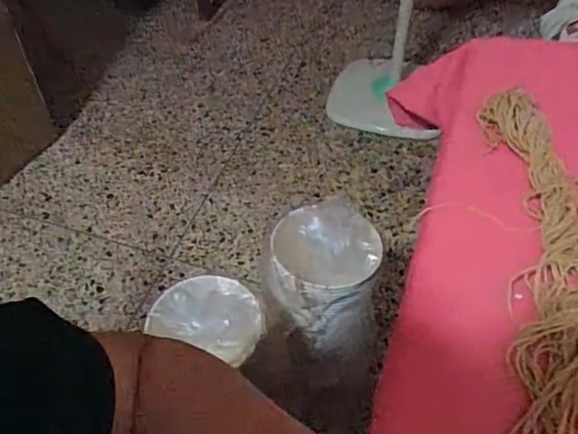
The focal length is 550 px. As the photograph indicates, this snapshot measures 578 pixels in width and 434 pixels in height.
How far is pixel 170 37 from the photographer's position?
6.968 feet

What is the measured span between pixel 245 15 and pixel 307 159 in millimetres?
883

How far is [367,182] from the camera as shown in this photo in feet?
5.18

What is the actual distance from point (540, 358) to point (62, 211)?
1426mm

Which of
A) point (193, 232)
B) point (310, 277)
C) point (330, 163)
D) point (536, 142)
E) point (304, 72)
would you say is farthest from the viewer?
point (304, 72)

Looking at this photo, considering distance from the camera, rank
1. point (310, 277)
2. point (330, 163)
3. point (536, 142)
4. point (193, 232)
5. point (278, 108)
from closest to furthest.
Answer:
point (536, 142), point (310, 277), point (193, 232), point (330, 163), point (278, 108)

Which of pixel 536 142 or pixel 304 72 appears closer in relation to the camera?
pixel 536 142

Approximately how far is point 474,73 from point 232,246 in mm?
881

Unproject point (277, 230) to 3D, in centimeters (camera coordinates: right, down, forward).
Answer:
(-1.9, 2.2, 85.2)

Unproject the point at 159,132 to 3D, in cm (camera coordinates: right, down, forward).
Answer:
(-42.4, -27.4, 176.5)

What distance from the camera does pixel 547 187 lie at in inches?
17.77

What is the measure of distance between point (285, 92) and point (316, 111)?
19.1cm

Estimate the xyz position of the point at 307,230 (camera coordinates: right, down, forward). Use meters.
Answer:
(0.027, 0.021, 0.826)

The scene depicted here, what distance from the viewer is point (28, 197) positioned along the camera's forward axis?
1569 mm

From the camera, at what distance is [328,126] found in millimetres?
1745

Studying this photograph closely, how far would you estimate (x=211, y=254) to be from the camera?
1.40 meters

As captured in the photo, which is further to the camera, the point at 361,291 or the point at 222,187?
the point at 222,187

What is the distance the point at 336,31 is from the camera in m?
2.20

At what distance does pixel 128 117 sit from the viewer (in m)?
1.85

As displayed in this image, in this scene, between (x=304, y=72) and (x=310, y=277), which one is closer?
(x=310, y=277)

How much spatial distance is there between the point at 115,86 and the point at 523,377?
1766 millimetres

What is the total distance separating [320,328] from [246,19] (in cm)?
165.1

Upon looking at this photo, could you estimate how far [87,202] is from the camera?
5.104ft
